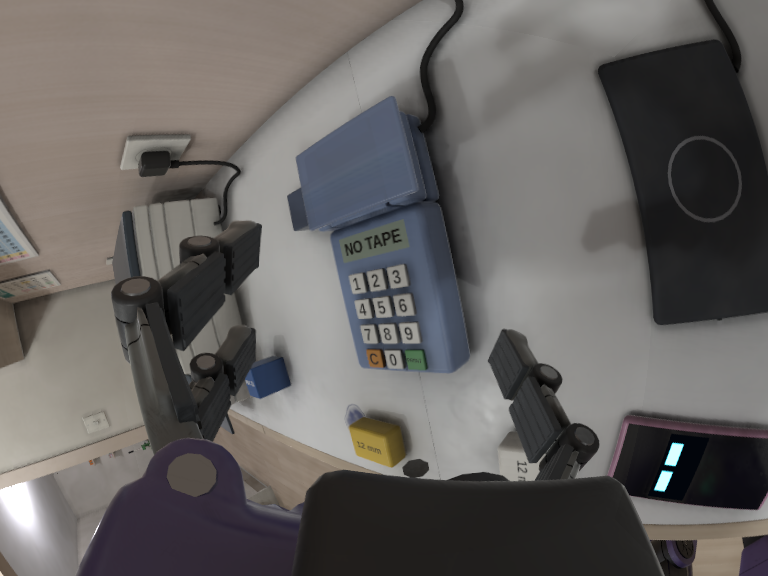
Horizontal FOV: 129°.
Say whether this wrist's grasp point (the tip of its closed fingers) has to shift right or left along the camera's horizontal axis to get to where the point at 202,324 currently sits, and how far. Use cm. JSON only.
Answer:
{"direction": "left", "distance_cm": 5.4}

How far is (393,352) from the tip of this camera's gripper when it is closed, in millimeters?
111

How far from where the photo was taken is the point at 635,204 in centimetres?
16.0

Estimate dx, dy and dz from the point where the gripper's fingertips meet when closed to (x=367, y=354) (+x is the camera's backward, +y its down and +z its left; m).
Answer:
(-0.127, 0.036, 0.012)

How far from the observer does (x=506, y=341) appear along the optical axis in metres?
0.15

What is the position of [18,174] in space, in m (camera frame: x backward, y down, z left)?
(-0.223, -0.137, 0.441)

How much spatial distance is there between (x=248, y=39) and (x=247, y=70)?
4.8 cm

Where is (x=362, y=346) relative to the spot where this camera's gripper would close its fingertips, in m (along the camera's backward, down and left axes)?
(-0.135, 0.031, 0.016)

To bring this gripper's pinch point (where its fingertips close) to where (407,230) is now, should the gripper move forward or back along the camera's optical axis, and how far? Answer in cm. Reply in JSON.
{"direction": "forward", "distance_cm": 8.0}

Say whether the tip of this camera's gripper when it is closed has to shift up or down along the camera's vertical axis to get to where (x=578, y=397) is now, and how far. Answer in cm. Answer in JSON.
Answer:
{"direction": "down", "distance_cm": 5.8}

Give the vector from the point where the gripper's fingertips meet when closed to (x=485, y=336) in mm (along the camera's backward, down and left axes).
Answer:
(-95, 17, -79)

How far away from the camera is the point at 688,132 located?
11.9cm

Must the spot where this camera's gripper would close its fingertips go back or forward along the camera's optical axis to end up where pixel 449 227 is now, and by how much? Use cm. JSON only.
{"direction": "forward", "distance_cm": 9.7}

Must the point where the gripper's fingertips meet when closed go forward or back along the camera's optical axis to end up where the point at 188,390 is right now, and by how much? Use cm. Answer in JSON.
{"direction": "back", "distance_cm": 10.0}

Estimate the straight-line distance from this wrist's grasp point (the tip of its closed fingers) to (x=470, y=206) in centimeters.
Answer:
13.0

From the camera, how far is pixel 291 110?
0.34m

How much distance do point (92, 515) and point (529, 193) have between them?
5897 millimetres

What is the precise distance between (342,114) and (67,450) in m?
1.70

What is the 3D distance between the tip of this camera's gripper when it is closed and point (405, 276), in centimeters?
9.0

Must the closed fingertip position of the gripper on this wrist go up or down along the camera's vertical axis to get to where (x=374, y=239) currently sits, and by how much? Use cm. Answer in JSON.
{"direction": "up", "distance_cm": 5.5}
